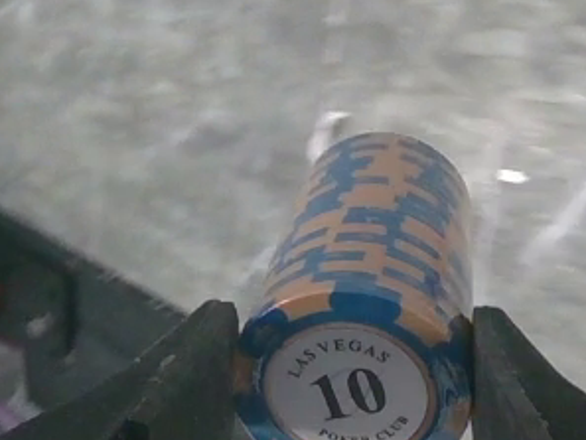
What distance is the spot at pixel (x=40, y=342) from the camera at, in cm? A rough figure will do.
It's roughly 53 centimetres from the lens.
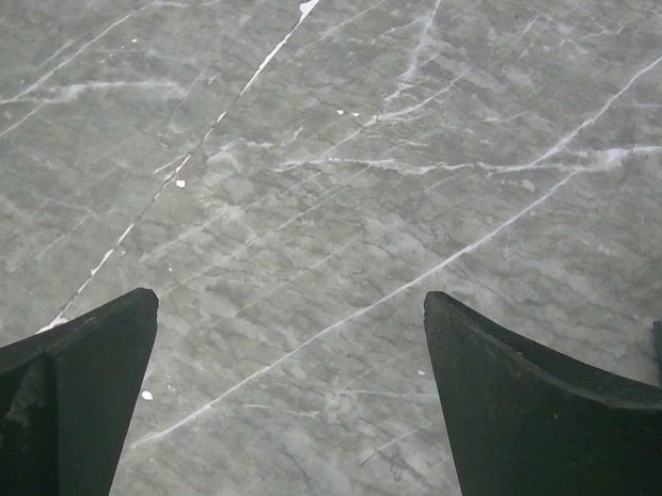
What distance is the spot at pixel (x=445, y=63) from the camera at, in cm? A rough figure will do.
It's roughly 32 centimetres from the lens.
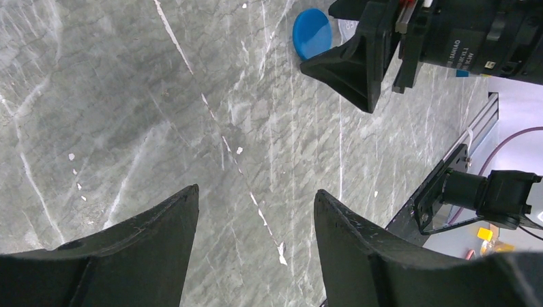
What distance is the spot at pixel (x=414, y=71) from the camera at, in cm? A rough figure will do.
It's roughly 21 centimetres from the lens.
